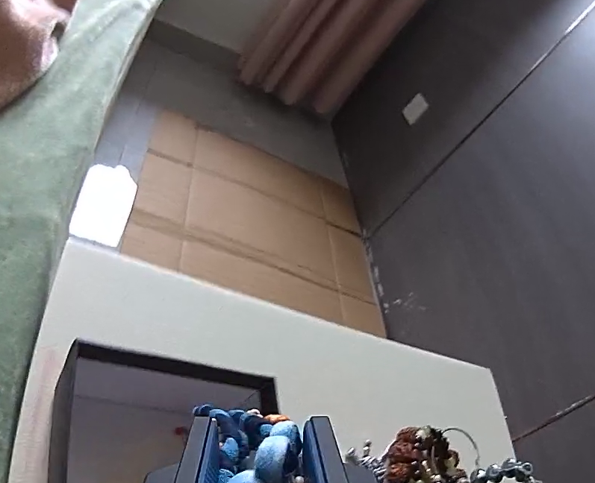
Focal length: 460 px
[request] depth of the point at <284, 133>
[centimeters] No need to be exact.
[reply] 159 cm
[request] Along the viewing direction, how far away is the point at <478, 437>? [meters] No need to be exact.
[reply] 0.39 m
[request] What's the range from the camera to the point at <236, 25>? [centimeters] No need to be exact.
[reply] 157 cm
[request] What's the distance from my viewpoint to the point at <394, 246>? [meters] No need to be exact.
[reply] 1.27 m
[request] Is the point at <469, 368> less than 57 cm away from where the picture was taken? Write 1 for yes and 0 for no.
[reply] 1
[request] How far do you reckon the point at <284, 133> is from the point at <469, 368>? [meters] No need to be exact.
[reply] 1.27 m
